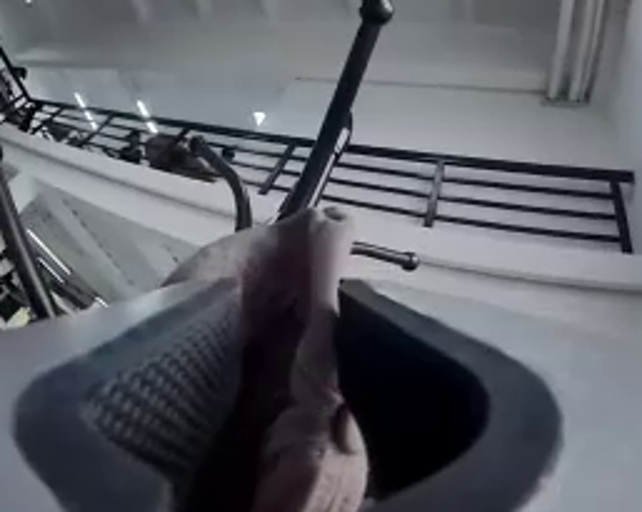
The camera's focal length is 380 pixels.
**Question:** Let me know the depth of the spot at pixel [321, 73]. Report lengths in feet. No need to be exact. Answer in JSON.
**Answer:** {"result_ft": 12}

**Question:** How far back from the lens is the spot at pixel [48, 178] in feet? No need to be exact. Answer in JSON.
**Answer:** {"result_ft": 11}

**Question:** How far does the spot at pixel [318, 46] lie from the point of view of this shot in feet? No need to be exact. Answer in JSON.
**Answer:** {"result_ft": 13}

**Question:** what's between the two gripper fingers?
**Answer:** a pinkish, soft-looking item

**Question:** Estimate the camera's range to the spot at pixel [430, 151]. Report lengths in feet. No need to be exact. Answer in JSON.
**Answer:** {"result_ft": 10}

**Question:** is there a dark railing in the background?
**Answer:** yes, there is

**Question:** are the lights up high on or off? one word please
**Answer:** on

